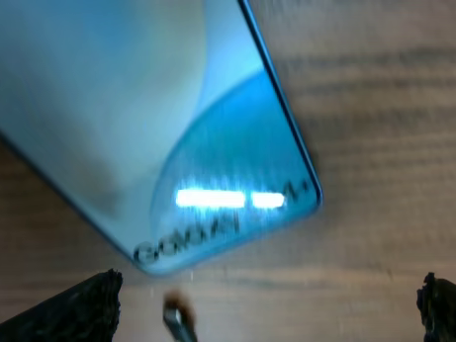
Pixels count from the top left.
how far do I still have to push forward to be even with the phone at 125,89 0.017 metres.
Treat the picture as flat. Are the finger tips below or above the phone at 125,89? Below.
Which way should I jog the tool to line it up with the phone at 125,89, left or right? Left.
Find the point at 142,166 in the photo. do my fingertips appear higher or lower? Lower.
